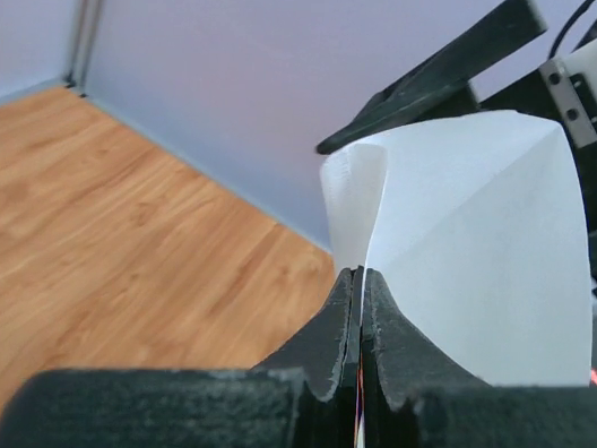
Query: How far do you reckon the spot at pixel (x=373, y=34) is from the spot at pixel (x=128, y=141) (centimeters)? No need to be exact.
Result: 45
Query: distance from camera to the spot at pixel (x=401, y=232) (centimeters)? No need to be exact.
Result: 15
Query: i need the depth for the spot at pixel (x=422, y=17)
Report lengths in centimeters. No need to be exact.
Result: 71
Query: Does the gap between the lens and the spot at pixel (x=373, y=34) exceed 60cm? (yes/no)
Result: yes
